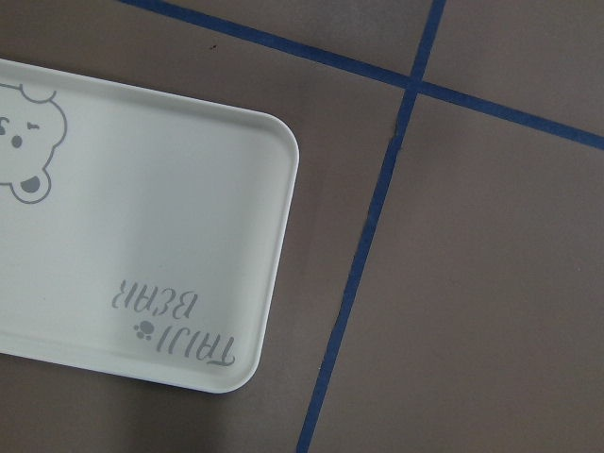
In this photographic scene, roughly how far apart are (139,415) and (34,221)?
178 mm

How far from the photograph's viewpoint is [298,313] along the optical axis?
35.6 cm

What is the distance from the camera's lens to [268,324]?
356mm

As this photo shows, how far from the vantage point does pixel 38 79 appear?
1.102 ft

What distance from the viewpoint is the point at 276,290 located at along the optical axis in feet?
1.162

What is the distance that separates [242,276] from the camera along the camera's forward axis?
0.351 metres

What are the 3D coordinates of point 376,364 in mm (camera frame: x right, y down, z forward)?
(60, 116, 361)

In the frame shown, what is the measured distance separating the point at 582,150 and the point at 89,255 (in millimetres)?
407

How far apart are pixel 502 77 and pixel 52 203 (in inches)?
14.61

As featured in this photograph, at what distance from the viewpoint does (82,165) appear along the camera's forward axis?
1.124ft

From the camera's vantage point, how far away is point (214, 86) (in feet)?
1.122

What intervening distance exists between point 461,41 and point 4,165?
37.3cm

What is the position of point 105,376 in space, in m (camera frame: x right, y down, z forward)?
(-0.161, 0.123, 0.354)

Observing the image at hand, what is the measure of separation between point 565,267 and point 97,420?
0.406 metres

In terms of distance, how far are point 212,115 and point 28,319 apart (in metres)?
0.220

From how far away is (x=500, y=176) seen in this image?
1.161 ft

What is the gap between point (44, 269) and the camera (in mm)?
347

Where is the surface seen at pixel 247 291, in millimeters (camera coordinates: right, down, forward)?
(-45, 53, 352)
